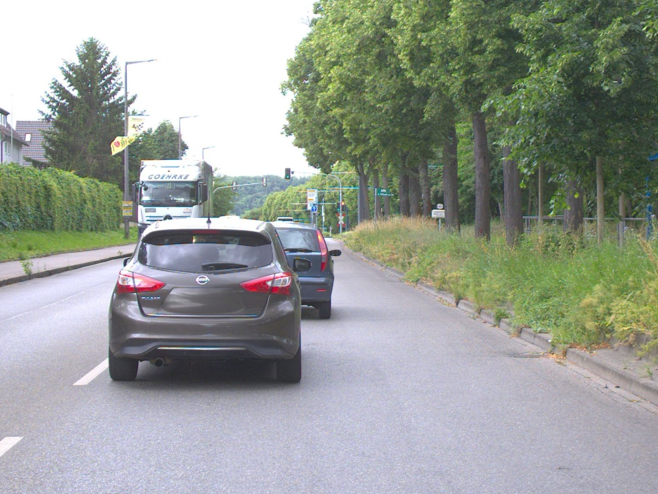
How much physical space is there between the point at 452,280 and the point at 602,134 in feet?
23.6

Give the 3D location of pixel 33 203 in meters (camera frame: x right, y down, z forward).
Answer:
(-12.76, -1.86, 61.40)

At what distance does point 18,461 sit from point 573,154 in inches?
602

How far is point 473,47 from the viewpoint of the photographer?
29.6 m

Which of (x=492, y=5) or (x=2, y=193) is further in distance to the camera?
(x=2, y=193)

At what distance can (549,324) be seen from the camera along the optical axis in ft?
61.3

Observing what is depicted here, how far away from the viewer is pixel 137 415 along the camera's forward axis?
1106cm

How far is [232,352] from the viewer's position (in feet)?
40.2

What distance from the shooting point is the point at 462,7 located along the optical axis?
103 feet

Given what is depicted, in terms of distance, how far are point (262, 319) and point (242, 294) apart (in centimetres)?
27

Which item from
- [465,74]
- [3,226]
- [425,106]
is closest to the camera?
[465,74]

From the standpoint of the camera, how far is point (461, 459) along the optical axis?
9.37 metres

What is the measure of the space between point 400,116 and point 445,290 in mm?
19937

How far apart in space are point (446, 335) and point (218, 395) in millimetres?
7382

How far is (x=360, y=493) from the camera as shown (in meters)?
8.15

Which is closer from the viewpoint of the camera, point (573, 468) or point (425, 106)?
point (573, 468)

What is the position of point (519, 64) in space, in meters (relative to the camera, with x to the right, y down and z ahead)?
(3.91, -3.72, 29.26)

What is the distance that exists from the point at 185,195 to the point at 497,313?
35194 mm

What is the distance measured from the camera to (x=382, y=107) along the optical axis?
54.5m

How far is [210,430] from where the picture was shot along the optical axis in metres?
10.5

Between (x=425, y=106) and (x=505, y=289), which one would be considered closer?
(x=505, y=289)

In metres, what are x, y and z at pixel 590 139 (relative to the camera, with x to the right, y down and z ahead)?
(4.19, -1.70, 22.79)

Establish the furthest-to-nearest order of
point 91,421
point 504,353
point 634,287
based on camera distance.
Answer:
1. point 504,353
2. point 634,287
3. point 91,421
